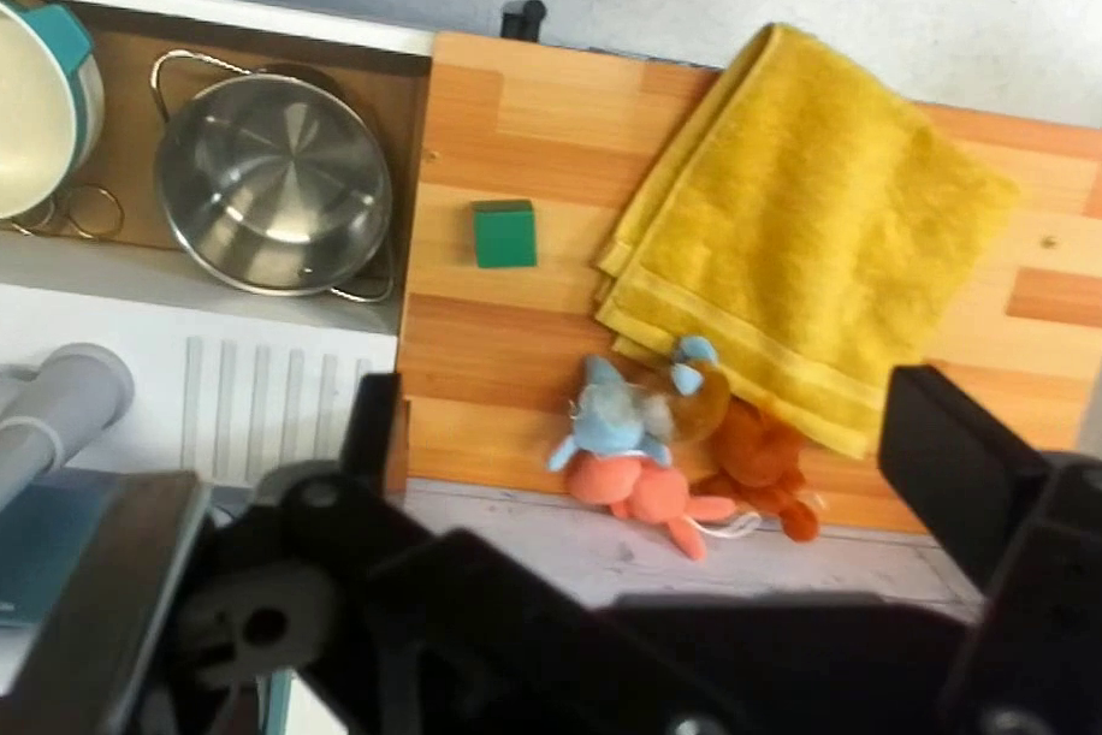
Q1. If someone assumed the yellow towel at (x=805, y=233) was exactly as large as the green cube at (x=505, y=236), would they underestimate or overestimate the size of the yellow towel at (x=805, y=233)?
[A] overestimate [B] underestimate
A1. B

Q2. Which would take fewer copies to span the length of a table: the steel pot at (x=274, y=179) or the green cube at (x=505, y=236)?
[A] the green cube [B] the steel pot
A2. B

